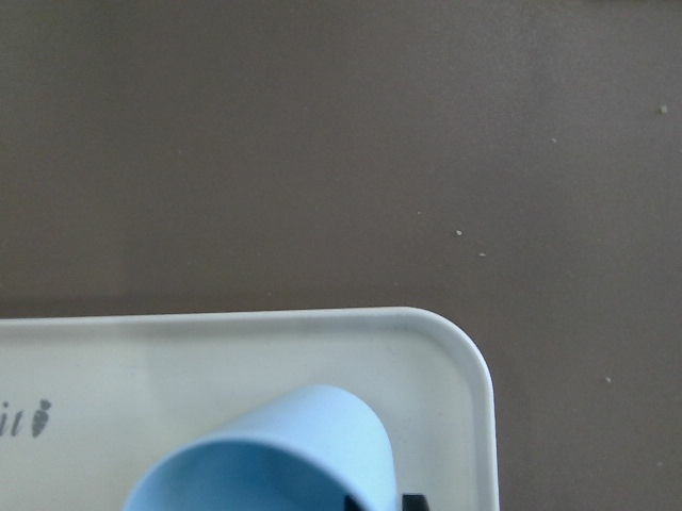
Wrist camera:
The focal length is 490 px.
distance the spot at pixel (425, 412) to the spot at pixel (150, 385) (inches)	4.7
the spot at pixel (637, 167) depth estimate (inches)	7.9
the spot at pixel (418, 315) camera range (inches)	7.8
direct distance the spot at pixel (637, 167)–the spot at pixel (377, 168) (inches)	4.2
